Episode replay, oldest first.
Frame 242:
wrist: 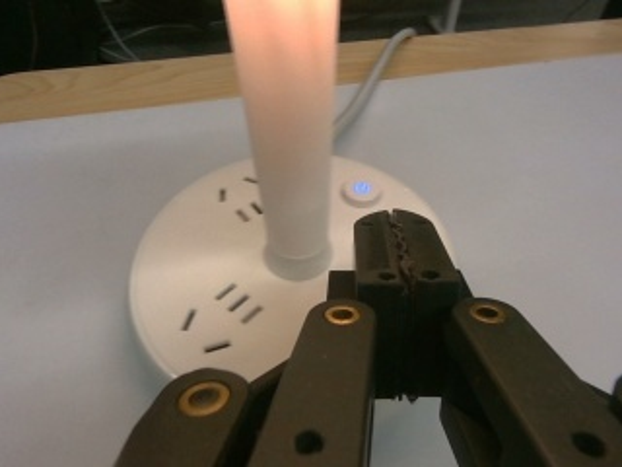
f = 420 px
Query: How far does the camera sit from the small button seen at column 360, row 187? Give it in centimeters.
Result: Around 16.9 cm.
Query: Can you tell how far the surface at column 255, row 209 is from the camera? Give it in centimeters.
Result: 16.3 cm from the camera.
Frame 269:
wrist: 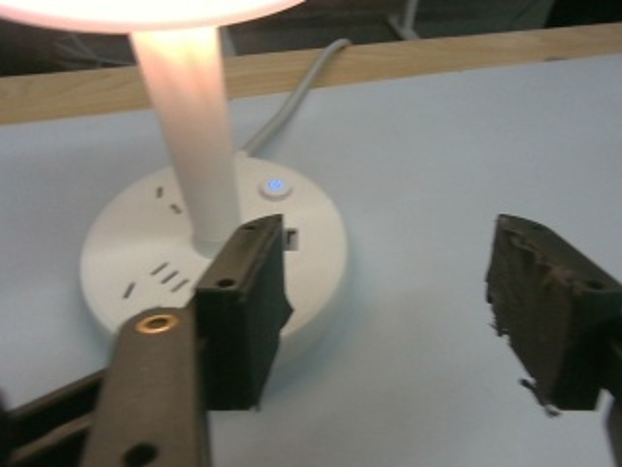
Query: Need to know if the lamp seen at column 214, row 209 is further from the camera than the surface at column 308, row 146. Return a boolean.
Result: false
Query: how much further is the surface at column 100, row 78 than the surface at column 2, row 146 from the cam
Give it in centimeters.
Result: 8.7 cm, approximately.
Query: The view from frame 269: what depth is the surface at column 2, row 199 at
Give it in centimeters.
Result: Close to 24.2 cm.
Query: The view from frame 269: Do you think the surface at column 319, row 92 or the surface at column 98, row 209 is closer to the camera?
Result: Pretty sure it's the surface at column 98, row 209.
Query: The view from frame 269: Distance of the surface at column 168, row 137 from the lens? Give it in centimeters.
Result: It's 14.2 cm away.
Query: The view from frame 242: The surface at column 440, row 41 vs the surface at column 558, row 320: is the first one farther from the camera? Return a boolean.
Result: true
